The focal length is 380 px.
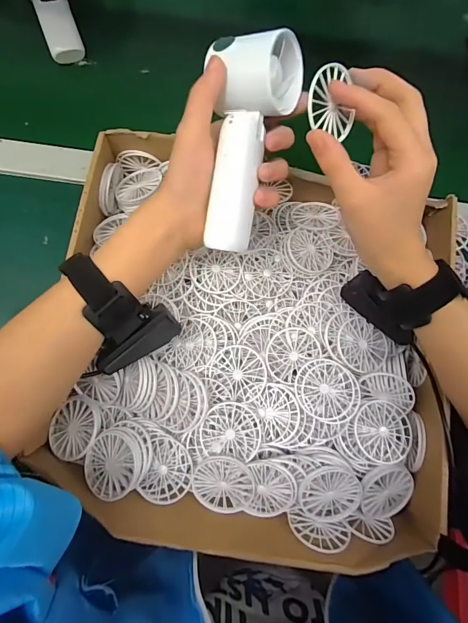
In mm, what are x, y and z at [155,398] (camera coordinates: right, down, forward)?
(-69, 73, 346)

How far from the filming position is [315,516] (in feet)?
1.133

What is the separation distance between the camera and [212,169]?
26.9 cm

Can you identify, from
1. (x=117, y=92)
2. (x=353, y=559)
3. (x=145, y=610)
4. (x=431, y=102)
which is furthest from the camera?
(x=117, y=92)

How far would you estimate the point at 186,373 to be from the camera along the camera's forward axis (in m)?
0.344

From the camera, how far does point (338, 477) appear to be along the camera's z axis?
332 millimetres

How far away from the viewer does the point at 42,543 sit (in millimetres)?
222

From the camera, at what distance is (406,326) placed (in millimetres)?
309

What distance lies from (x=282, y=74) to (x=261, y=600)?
1.357 ft

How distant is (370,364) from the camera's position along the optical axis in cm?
36.5

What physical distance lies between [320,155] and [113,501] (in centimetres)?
30.8

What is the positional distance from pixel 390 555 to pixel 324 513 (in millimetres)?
53

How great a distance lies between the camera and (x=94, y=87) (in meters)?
1.005

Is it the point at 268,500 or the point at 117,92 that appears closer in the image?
the point at 268,500

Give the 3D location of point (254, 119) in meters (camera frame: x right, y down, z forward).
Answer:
(0.014, -0.138, 0.261)

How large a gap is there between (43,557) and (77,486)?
9.9cm

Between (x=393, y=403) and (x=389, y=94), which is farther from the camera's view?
(x=393, y=403)

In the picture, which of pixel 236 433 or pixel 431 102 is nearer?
pixel 236 433

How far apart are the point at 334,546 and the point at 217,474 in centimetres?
10.5

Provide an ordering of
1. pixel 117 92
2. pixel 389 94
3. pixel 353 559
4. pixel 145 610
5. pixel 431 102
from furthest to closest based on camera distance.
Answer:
pixel 117 92 > pixel 431 102 > pixel 353 559 > pixel 145 610 > pixel 389 94

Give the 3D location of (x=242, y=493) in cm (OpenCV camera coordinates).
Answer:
(0.7, 14.8, 33.9)

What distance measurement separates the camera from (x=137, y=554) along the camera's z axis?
0.319m

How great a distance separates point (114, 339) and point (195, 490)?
14.5 centimetres
